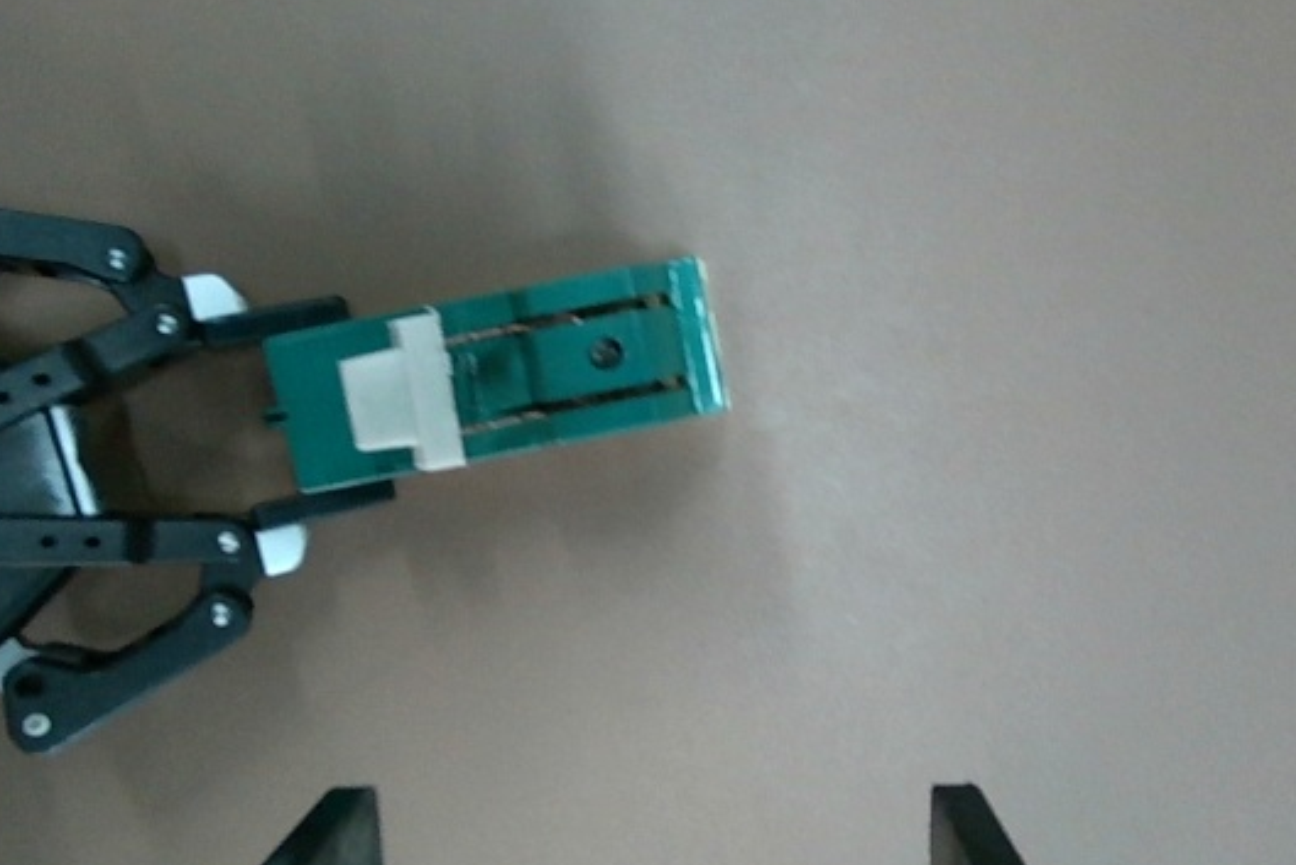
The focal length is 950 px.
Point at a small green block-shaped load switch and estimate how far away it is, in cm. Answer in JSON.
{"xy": [439, 385], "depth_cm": 23.2}
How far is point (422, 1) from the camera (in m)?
0.27
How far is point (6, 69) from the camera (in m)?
0.26
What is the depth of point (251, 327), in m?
0.25
